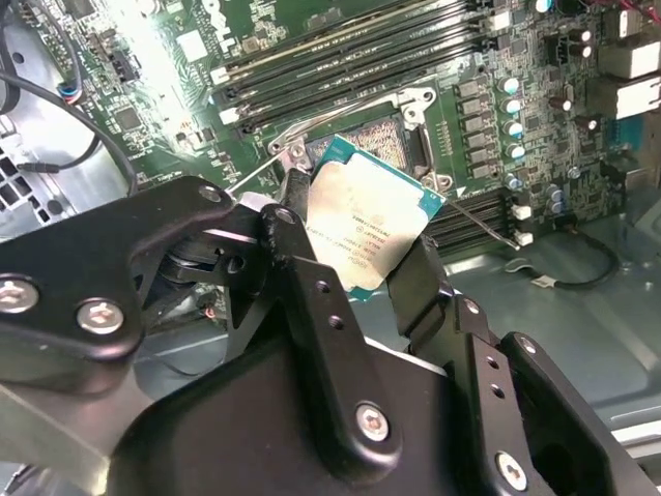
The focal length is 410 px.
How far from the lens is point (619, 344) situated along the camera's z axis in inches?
8.11

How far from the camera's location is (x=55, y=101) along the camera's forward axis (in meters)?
0.220

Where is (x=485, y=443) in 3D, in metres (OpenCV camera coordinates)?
(0.027, 0.034, 0.070)

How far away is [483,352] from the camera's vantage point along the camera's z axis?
0.096m

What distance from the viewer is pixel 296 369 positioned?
0.241 ft

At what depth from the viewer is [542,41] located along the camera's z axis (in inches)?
8.92

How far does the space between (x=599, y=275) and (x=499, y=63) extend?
13.9cm

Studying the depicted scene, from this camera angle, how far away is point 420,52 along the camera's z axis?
0.225 m

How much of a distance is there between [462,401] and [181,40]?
0.224m

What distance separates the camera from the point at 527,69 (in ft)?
0.767

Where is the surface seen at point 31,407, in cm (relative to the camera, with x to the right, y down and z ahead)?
(-4.0, 2.1, 5.4)

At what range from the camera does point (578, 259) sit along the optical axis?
0.262 metres

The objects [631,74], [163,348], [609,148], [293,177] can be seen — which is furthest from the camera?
[163,348]

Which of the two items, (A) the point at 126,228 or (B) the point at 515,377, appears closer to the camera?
(A) the point at 126,228

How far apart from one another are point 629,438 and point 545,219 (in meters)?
0.158

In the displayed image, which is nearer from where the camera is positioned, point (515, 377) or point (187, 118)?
point (515, 377)

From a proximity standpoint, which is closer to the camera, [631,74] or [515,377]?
[515,377]

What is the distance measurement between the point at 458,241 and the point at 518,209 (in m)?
0.045

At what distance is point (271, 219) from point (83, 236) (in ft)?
0.153

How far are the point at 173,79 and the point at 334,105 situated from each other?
92 mm

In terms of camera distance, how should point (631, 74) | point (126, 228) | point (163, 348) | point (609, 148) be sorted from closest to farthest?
point (126, 228) → point (631, 74) → point (609, 148) → point (163, 348)

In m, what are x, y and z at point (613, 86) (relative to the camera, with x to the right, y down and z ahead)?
(0.153, -0.087, 0.218)

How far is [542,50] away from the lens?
229 millimetres
